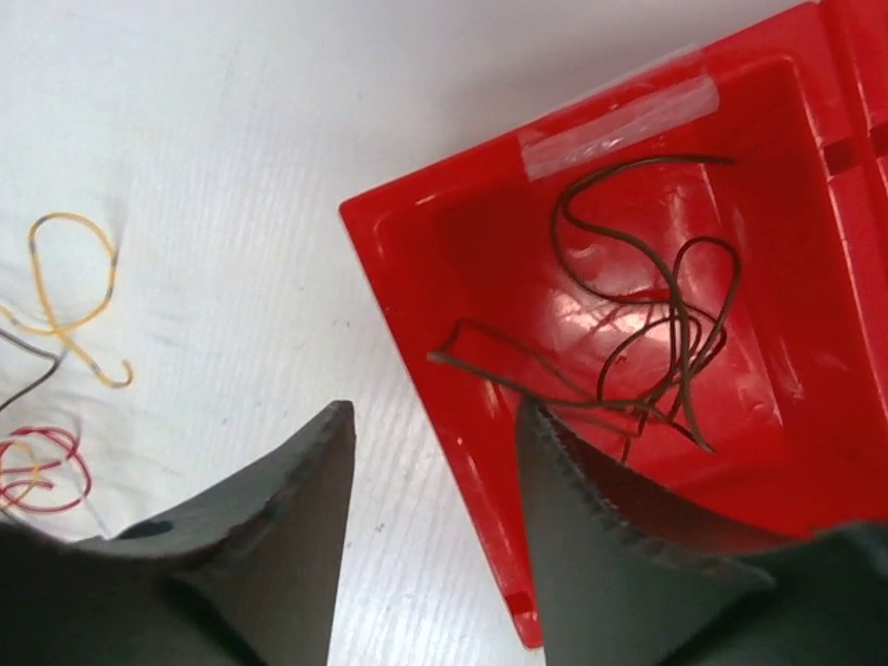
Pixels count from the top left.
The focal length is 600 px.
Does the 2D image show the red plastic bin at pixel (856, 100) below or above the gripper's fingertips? In the 2D image, the red plastic bin at pixel (856, 100) is above the gripper's fingertips.
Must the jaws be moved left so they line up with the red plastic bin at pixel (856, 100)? No
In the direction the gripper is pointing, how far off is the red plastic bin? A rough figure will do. 44 mm or so.
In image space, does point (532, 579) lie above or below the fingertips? Point (532, 579) appears below the fingertips in the photo.
